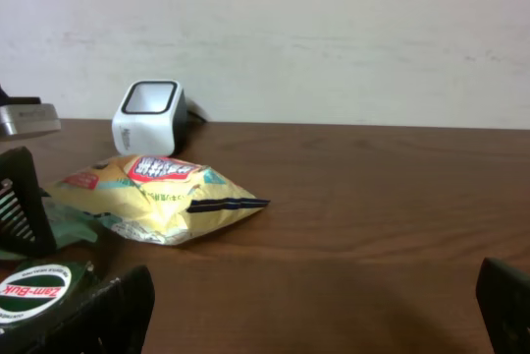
fingertip plane to the white-and-yellow plastic snack bag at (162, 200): 8.4 in
claw tip to the round label distance: 11.1 in
lateral move to align with the white-and-yellow plastic snack bag: 6.0 in left
